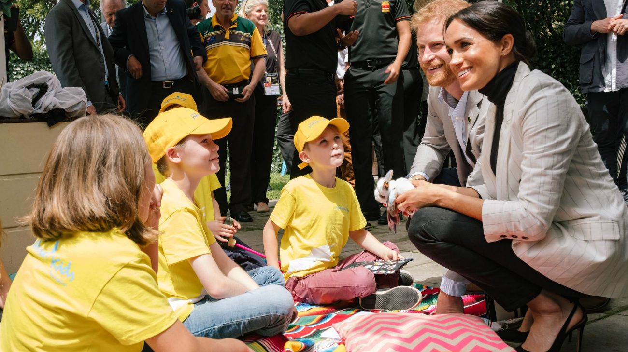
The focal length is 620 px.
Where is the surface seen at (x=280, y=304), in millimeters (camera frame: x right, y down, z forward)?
(-129, 496, 2395)

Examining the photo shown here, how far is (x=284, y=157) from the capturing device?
749 cm

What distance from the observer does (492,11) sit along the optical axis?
2.39 metres

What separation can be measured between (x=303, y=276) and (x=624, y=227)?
1591 millimetres

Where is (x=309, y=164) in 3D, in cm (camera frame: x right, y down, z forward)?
(-3, -7, 362)

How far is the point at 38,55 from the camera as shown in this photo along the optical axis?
1895 centimetres

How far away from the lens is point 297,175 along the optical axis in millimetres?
5988

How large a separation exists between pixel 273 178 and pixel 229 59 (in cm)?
548

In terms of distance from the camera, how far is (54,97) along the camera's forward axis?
393 centimetres

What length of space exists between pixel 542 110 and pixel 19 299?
178 centimetres

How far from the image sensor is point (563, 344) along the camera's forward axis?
8.29 feet

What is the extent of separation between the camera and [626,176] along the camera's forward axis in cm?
584

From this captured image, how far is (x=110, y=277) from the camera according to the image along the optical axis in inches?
59.1

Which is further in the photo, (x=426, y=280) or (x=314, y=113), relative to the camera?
(x=314, y=113)

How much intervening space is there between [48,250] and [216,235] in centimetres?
152

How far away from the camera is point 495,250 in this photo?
2363mm

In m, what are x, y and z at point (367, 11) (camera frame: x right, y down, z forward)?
(0.46, -1.40, 5.28)

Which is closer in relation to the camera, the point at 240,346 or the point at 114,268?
the point at 114,268

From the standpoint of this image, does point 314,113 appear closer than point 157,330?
No

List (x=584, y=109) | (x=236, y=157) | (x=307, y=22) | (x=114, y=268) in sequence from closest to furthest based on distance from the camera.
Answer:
1. (x=114, y=268)
2. (x=307, y=22)
3. (x=236, y=157)
4. (x=584, y=109)

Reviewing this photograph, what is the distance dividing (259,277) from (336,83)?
3843 millimetres

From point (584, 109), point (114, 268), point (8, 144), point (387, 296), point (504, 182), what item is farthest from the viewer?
point (584, 109)

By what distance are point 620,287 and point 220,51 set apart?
13.6 ft
